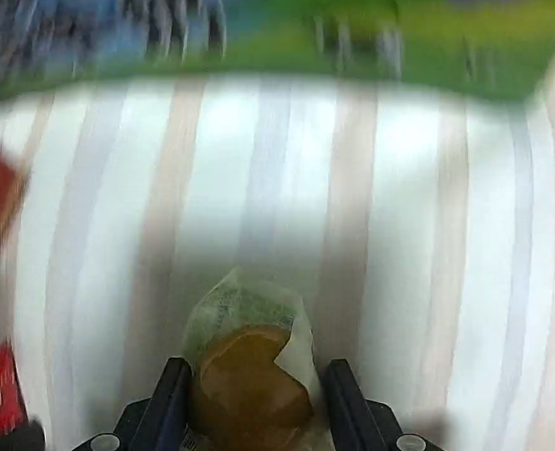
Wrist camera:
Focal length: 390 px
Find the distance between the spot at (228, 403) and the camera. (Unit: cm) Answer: About 9.6 centimetres
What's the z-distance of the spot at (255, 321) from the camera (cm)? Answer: About 11.2 centimetres
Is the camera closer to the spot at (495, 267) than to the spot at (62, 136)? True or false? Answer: True
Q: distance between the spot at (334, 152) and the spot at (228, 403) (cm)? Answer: About 8.5 centimetres
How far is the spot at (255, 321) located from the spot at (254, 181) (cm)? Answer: About 4.7 centimetres
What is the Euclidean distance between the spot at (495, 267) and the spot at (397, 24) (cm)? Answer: About 8.9 centimetres
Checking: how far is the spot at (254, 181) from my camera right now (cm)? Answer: About 13.1 centimetres
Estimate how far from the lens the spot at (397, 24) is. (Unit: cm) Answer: About 12.2 centimetres
